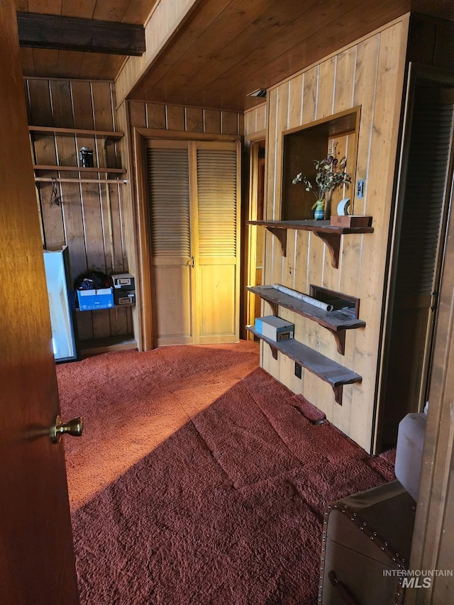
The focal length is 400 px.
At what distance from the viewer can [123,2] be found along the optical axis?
2330mm

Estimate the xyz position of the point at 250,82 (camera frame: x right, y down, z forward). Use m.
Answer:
(0.17, -1.59, 2.92)

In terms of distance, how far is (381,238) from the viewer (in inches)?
82.8

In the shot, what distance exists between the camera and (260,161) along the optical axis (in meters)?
4.91

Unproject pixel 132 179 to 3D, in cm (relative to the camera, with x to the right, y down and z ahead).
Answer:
(-87, -113, 372)

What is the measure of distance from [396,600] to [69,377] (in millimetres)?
3019

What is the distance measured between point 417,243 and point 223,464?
1655 millimetres

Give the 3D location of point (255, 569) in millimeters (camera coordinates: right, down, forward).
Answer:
(112, 1073, 1615)

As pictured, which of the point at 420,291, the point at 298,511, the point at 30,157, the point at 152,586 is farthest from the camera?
the point at 420,291

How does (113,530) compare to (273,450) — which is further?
(273,450)

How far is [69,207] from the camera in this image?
155 inches

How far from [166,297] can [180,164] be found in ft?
4.26

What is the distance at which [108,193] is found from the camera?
160 inches

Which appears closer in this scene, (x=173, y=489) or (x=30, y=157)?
(x=30, y=157)

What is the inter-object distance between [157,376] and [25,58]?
2766 millimetres

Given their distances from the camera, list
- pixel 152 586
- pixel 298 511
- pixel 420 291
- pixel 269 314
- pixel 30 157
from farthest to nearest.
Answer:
pixel 269 314, pixel 420 291, pixel 298 511, pixel 152 586, pixel 30 157

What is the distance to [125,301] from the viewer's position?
155 inches

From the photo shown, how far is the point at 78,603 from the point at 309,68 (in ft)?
9.51

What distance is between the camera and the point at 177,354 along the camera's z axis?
3955 millimetres

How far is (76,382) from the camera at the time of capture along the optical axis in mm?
3338

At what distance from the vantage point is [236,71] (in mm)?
2672

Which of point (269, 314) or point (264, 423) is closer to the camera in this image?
point (264, 423)

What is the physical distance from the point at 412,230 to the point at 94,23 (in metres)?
2.40
